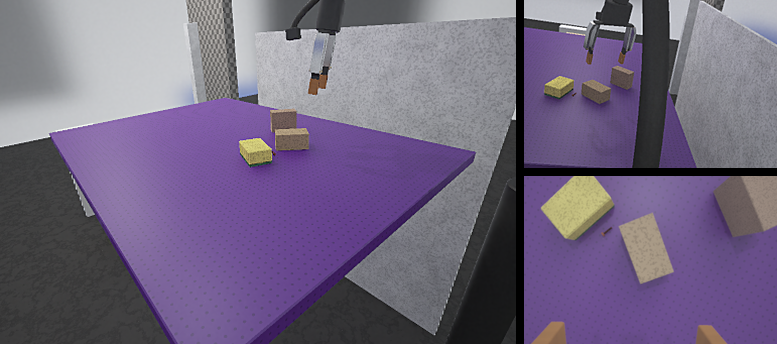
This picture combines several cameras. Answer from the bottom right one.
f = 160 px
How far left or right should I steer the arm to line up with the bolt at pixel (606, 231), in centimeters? left: 4.2 centimeters
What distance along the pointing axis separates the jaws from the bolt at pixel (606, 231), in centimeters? about 16.4 centimeters
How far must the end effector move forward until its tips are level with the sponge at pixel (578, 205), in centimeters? about 13.6 centimeters
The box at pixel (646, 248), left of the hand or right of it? right
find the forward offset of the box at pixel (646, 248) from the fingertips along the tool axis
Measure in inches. about 4.6 inches
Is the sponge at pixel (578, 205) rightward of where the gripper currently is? no
